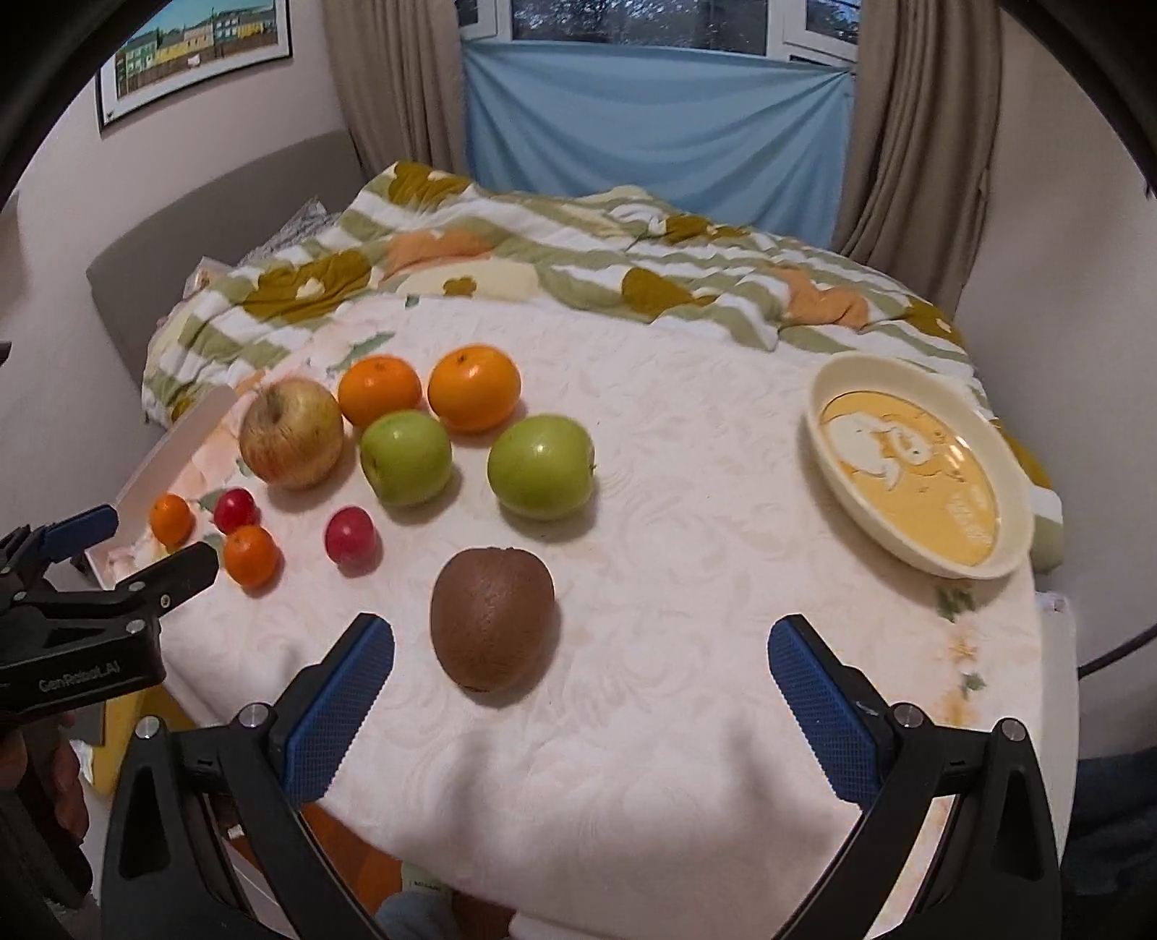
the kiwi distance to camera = 0.164 m.
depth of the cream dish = 0.244 m.
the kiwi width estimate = 0.052 m.
